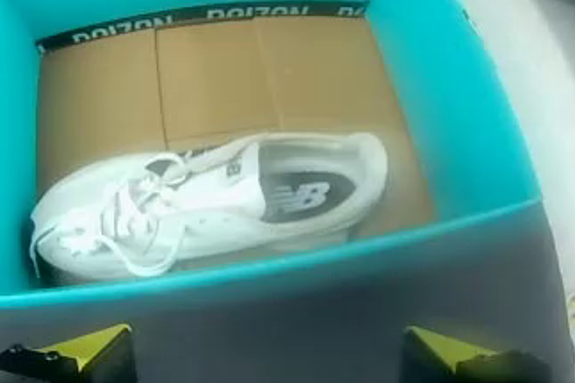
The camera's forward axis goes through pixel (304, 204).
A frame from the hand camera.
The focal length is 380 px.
Relative to the camera, where is the shoe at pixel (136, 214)? Axes are x right, y down, z forward; units are cm.
=> [-9.7, 1.3, 25.3]
